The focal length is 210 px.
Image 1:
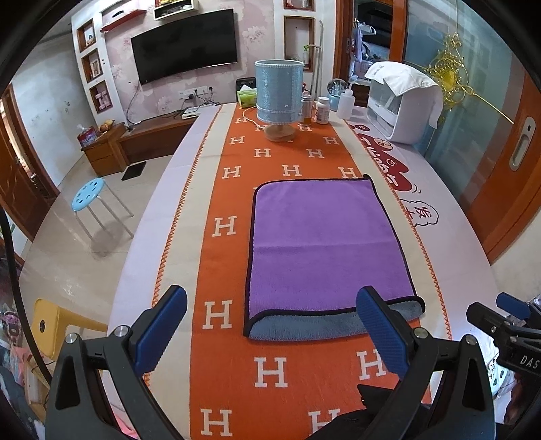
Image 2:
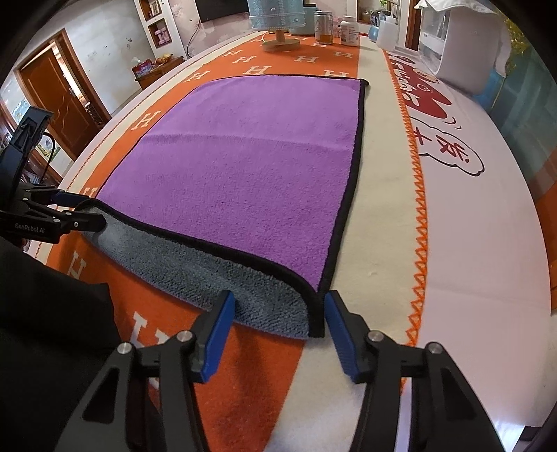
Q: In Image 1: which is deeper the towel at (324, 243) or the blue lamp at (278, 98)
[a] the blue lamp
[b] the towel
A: [a]
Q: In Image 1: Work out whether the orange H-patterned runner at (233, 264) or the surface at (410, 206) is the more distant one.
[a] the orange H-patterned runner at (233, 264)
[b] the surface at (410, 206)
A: [b]
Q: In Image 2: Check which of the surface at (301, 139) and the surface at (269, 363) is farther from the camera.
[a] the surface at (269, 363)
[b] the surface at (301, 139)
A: [b]
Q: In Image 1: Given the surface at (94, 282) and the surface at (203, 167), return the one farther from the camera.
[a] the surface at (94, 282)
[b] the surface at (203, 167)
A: [a]
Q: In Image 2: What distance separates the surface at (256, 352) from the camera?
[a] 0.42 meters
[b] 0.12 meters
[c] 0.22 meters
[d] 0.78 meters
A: [b]
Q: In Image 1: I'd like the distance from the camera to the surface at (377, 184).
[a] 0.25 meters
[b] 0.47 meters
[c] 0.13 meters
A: [b]
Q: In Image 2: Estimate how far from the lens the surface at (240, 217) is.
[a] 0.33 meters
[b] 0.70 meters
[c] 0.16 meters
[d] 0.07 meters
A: [c]
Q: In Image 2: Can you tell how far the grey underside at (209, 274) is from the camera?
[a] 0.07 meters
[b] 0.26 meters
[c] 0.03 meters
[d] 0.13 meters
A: [d]
